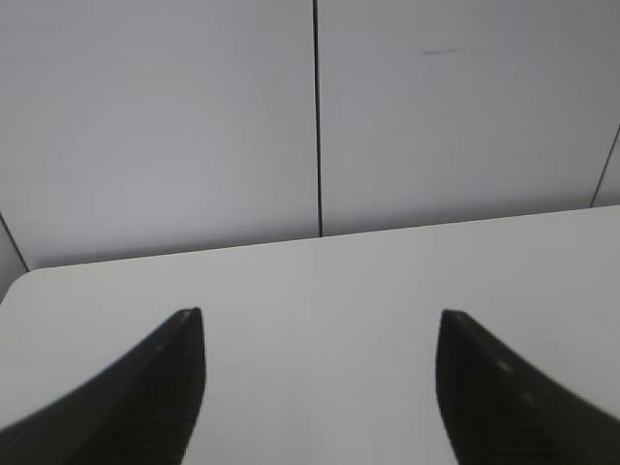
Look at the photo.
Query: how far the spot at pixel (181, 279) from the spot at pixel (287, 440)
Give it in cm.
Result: Approximately 23.0 centimetres.
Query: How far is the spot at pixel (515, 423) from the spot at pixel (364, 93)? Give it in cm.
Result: Approximately 46.9 centimetres.
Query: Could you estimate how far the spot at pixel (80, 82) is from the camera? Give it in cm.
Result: Approximately 47.3 centimetres.
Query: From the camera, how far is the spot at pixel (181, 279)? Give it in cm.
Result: Approximately 53.3 centimetres.
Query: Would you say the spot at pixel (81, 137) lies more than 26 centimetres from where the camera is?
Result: Yes.
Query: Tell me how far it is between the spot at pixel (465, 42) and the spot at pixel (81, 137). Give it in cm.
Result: Approximately 41.4 centimetres.
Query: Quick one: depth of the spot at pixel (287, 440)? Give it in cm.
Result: Approximately 37.1 centimetres.
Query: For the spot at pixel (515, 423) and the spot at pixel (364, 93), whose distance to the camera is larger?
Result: The spot at pixel (364, 93).
